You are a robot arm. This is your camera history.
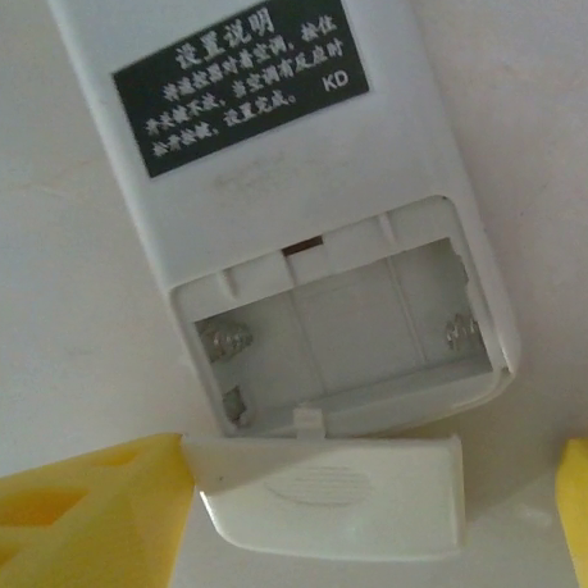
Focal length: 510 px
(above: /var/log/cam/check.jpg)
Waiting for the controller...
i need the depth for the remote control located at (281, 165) about 7.6 cm
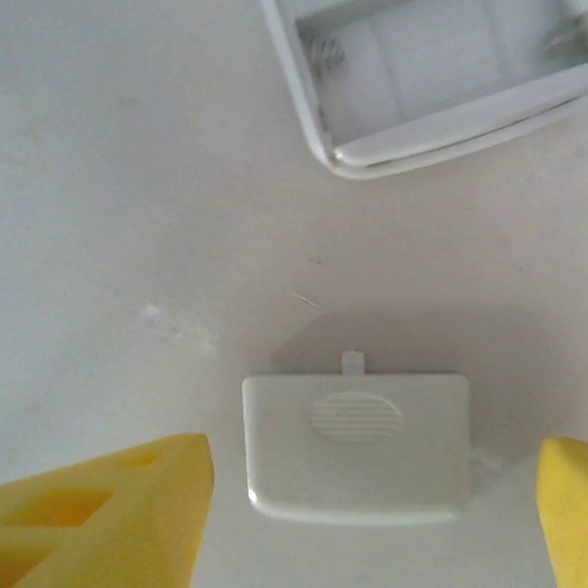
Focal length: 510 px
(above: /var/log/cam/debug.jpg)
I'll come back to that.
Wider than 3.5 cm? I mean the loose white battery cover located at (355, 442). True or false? true
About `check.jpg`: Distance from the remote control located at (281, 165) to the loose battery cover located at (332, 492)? about 5.5 cm
